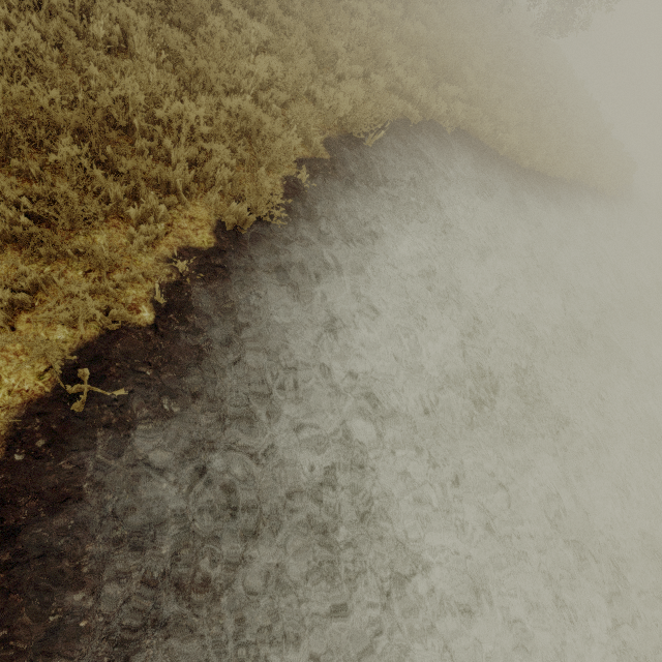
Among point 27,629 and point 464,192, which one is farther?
point 464,192

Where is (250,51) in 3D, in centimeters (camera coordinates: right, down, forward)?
(-164, -571, 676)

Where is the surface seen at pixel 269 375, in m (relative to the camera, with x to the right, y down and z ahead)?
(-0.81, 0.59, 4.33)

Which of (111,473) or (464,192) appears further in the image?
(464,192)

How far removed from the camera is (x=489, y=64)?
15.2 meters

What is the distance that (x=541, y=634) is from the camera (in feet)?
15.8

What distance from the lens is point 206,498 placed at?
11.3 ft

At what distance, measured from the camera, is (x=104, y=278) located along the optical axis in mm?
3551

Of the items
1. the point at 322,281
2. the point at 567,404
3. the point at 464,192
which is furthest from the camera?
the point at 464,192

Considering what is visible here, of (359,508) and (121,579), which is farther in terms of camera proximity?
(359,508)

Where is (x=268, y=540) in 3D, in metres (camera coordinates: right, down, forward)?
(-0.68, 2.27, 3.59)

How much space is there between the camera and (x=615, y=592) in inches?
233

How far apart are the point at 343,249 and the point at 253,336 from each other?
8.38ft

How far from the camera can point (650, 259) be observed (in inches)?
653

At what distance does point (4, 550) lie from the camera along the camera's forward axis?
2602 mm

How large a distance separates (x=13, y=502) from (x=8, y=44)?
16.2ft

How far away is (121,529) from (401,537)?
3.29 metres

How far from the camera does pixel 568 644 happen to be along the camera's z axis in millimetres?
4980

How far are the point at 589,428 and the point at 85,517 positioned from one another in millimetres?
9458

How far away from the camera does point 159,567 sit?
3.05 metres

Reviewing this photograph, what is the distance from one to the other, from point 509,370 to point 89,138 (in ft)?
26.2

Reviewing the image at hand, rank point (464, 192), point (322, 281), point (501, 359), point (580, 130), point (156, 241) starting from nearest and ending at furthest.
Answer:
1. point (156, 241)
2. point (322, 281)
3. point (501, 359)
4. point (464, 192)
5. point (580, 130)
